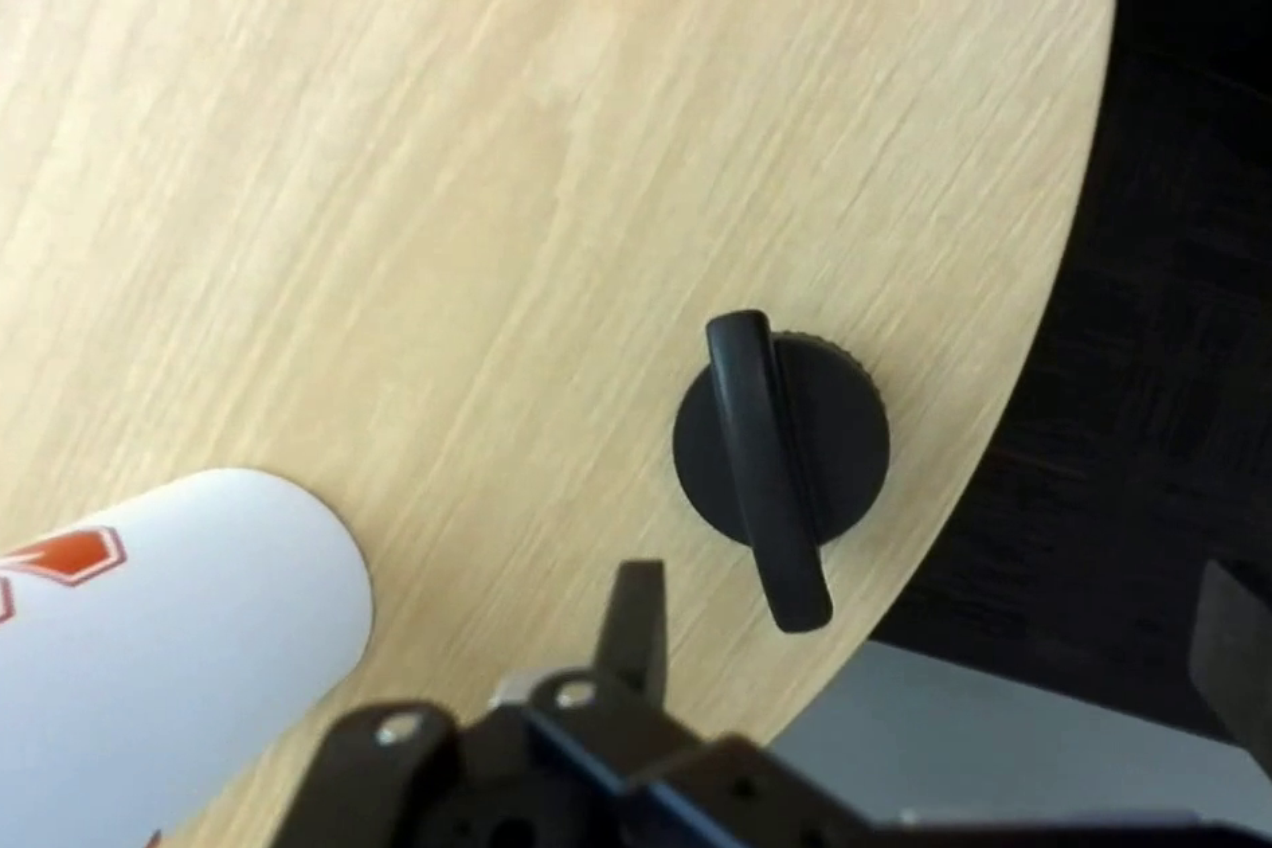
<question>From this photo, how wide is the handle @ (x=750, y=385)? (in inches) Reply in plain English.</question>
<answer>The real width of the handle @ (x=750, y=385) is roughly 0.7 inches.</answer>
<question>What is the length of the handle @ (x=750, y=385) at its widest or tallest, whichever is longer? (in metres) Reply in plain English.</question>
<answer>The longest side of the handle @ (x=750, y=385) is approximately 0.091 metres.</answer>
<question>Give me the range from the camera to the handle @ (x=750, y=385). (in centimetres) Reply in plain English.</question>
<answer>The handle @ (x=750, y=385) is at a depth of 26.0 centimetres.</answer>
